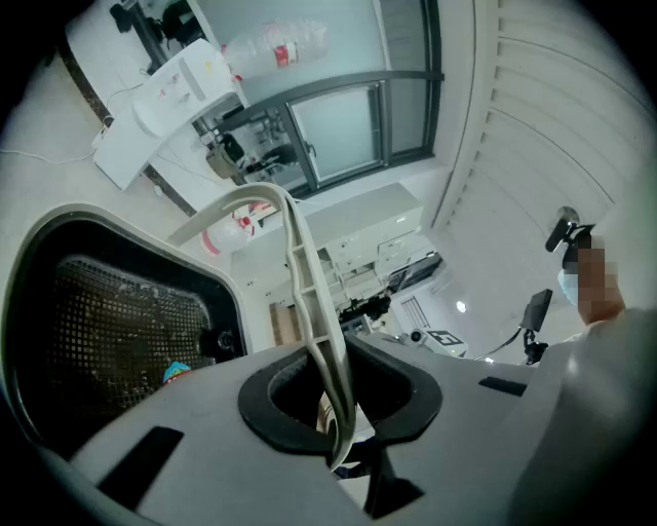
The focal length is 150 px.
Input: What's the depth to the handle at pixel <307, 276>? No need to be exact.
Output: 0.1 metres.
